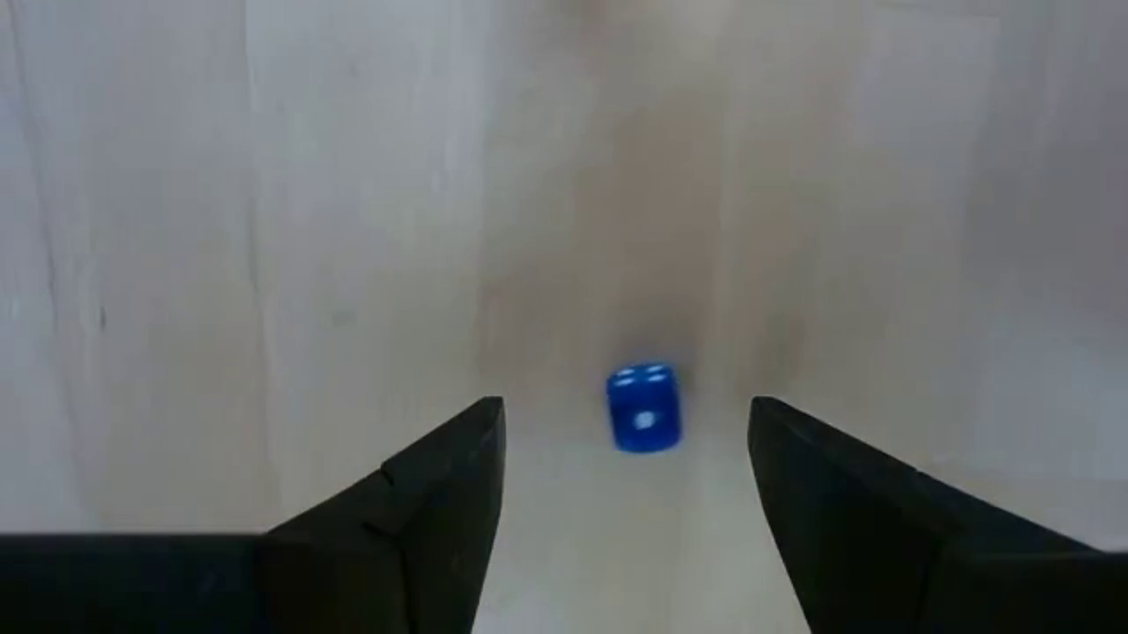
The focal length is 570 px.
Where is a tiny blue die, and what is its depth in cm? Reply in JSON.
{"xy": [642, 409], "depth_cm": 11.9}
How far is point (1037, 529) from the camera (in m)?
0.061
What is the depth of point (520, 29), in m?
0.108
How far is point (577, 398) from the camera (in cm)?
12.4
